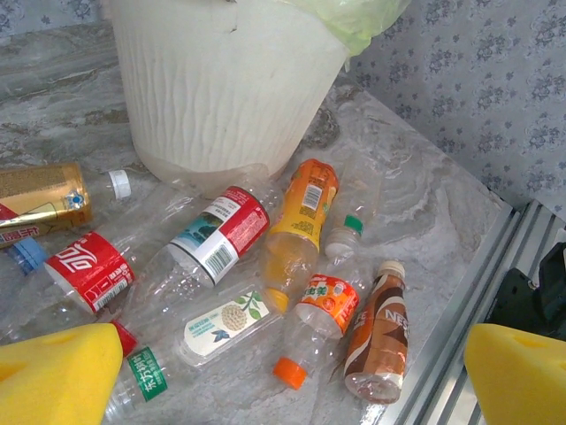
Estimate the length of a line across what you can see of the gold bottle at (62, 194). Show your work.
True span: about 6.3 cm
Opposite edges: (59, 164), (67, 228)
Apparent span = sqrt((67 - 59)^2 + (228 - 164)^2) = 64 px
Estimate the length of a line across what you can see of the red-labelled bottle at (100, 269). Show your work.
True span: about 5.8 cm
Opposite edges: (77, 240), (119, 291)
Apparent span = sqrt((119 - 77)^2 + (291 - 240)^2) = 66 px
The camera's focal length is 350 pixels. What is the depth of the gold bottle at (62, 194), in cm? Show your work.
Distance = focal length * true span / apparent span = 350 * 6.3 / 64 = 34.5 cm
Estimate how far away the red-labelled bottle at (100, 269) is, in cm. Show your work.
Distance = focal length * true span / apparent span = 350 * 5.8 / 66 = 30.8 cm
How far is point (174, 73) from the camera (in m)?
0.294
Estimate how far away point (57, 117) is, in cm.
44.4
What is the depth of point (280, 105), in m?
0.325
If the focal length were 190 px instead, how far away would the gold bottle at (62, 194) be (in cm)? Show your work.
Distance = focal length * true span / apparent span = 190 * 6.3 / 64 = 18.7 cm
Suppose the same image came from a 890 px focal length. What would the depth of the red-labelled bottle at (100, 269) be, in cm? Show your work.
Distance = focal length * true span / apparent span = 890 * 5.8 / 66 = 78.2 cm
